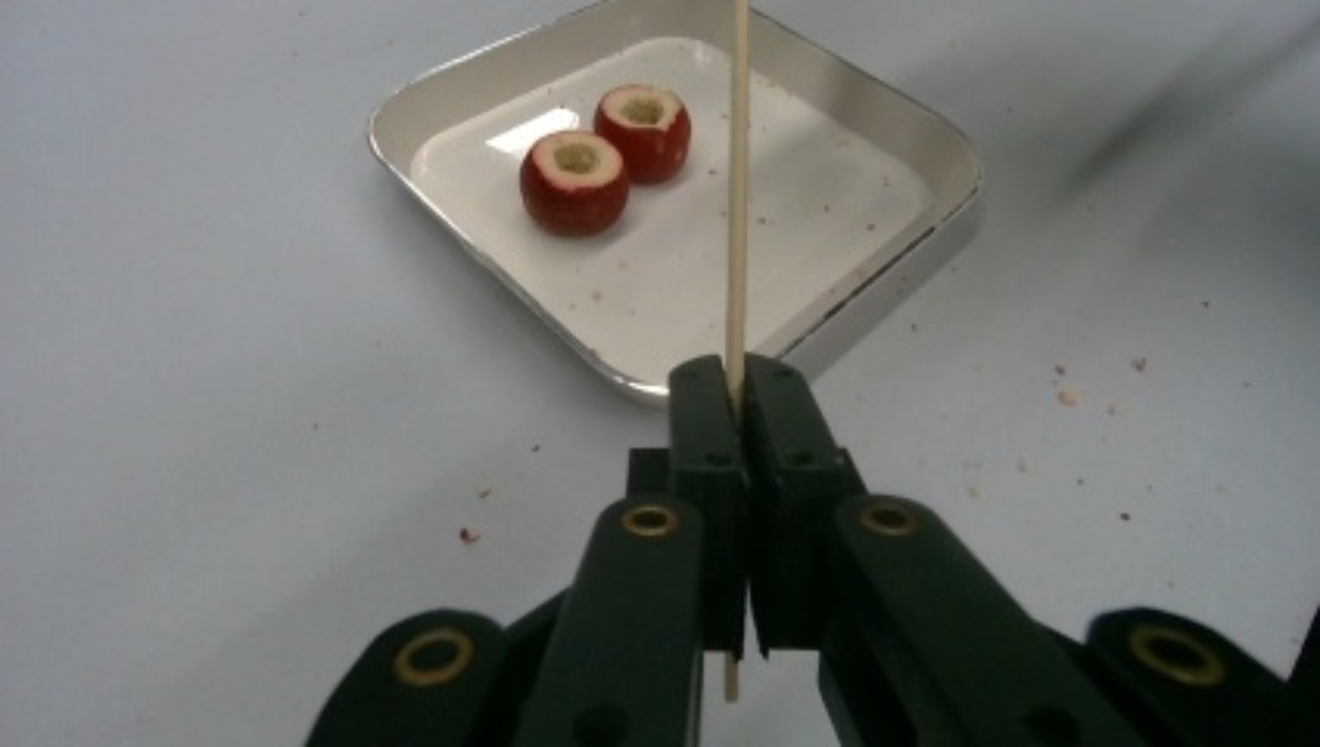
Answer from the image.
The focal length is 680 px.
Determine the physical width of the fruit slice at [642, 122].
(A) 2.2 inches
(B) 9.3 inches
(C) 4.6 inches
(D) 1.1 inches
D
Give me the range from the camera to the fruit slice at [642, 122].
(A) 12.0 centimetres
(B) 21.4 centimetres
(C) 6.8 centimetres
B
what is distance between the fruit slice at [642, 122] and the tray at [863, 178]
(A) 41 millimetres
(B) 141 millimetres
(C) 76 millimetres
C
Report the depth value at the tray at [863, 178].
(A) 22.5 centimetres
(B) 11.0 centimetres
A
